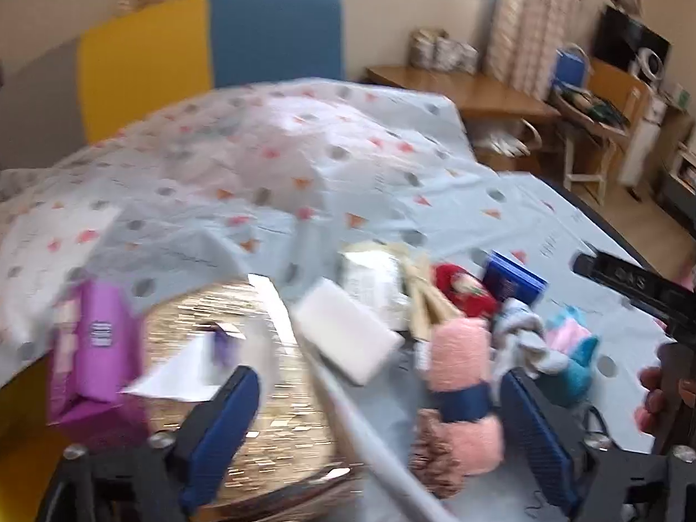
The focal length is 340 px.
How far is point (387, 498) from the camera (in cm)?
22.6
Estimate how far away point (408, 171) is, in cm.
55.1
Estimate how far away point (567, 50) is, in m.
1.327
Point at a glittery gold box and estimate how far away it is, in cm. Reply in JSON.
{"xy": [294, 420], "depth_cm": 17.4}
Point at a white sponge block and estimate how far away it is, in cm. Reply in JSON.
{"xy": [346, 331], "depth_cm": 31.1}
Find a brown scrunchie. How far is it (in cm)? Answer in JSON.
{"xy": [436, 453], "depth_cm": 22.6}
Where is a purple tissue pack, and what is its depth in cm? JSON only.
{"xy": [94, 347], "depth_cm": 14.8}
